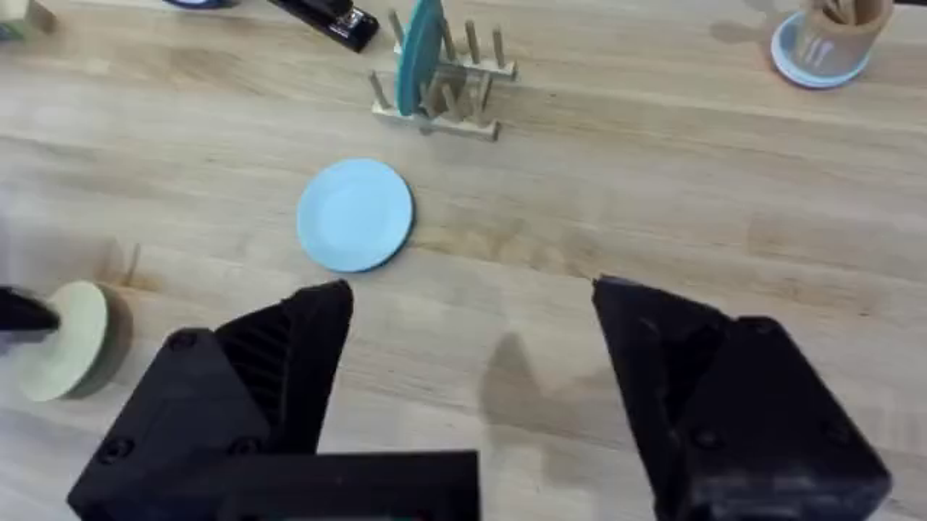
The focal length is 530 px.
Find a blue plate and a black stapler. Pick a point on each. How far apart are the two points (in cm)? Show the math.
Blue plate: at (355, 201), depth ≈ 51.6 cm
Black stapler: at (345, 22), depth ≈ 55.4 cm
Gap in the image plane ≈ 19.3 cm
Depth gap = 55.4 - 51.6 = 3.8 cm
Total distance = √(gap in the image plane² + depth gap²) = √(19.3² + 3.8²) = 19.7 cm
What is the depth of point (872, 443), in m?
0.41
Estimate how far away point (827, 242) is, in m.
0.45
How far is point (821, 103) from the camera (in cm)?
48.4
